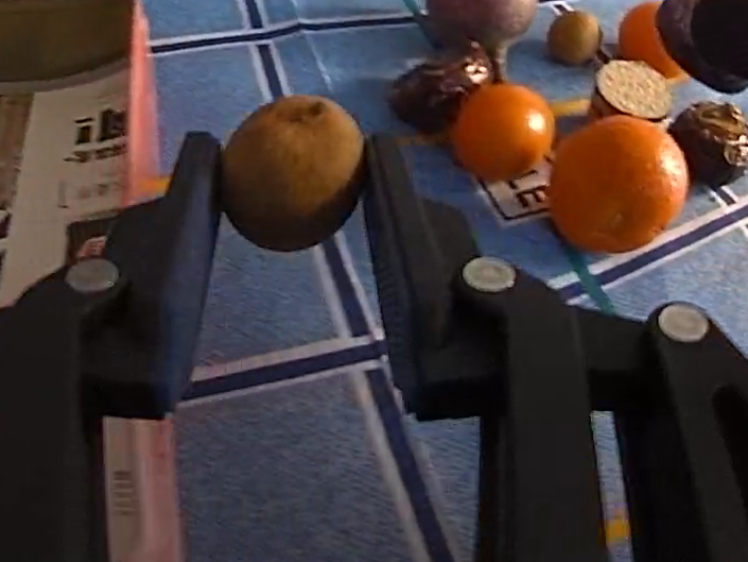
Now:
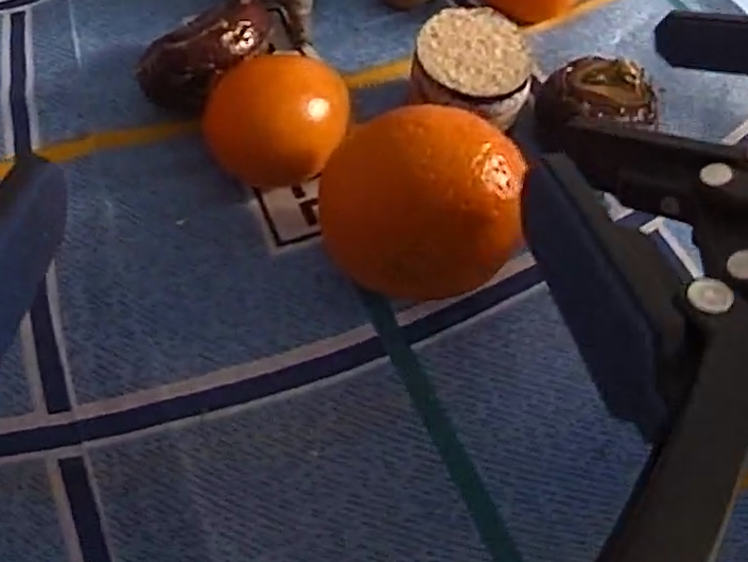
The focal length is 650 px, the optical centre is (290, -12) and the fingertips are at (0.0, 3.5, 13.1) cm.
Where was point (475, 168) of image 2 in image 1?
[658, 157]
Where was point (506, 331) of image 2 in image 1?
[661, 279]
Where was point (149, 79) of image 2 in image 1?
[406, 99]
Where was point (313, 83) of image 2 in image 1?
[534, 104]
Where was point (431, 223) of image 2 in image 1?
[632, 192]
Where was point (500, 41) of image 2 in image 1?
[651, 84]
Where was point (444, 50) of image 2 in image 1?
[616, 88]
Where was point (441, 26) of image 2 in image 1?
[612, 71]
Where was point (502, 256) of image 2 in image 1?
[666, 226]
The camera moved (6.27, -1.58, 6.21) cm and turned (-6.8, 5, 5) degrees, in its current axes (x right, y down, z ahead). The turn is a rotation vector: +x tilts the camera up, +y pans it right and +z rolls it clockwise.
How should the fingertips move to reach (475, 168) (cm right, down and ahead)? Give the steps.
Same point in image 1: (658, 157)
Lens distortion: too large to triangulate
Estimated depth ≈ 12.3 cm
Right of the camera ≈ 3.7 cm
Down from the camera ≈ 3.6 cm
From the fingertips = (right, down, depth) - fingertips = (3.7, 3.6, 12.3) - (0.0, 3.5, 13.1) = (3.7, 0.1, -0.8) cm
Between the fingers? maybe
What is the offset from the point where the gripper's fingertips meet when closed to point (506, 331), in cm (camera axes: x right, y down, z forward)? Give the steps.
Same point in image 1: (661, 279)
Lens distortion: too large to triangulate
Estimated depth ≈ 13.0 cm
Right of the camera ≈ 5.0 cm
Down from the camera ≈ 8.0 cm
From the fingertips = (right, down, depth) - fingertips = (5.0, 8.0, 13.0) - (0.0, 3.5, 13.1) = (5.0, 4.5, -0.1) cm
Between the fingers? no
